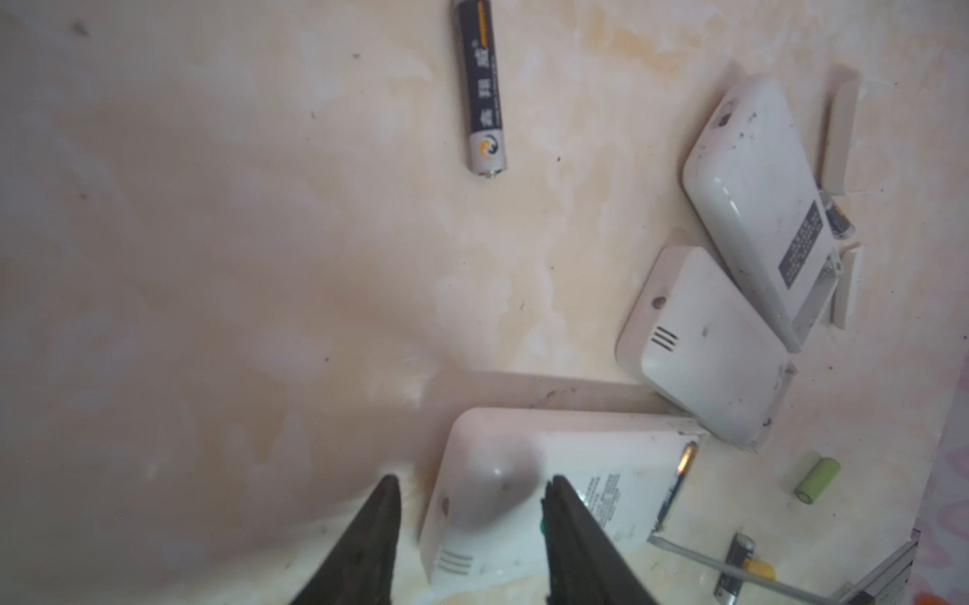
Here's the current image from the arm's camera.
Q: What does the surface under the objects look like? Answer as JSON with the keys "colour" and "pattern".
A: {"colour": "beige", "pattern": "mottled"}
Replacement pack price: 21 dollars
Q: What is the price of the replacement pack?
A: 21 dollars
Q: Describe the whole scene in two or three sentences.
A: Three white plastic devices with rounded corners lie in a group from the lower middle to the upper right, with several smaller items scattered around them. Two dark gripper fingers reach in from the bottom edge, in front of the nearest device. Much of the left side is empty.
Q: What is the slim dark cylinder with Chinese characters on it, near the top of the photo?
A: A battery
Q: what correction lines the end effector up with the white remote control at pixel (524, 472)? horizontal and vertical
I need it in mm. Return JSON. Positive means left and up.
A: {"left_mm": -16, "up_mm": 3}
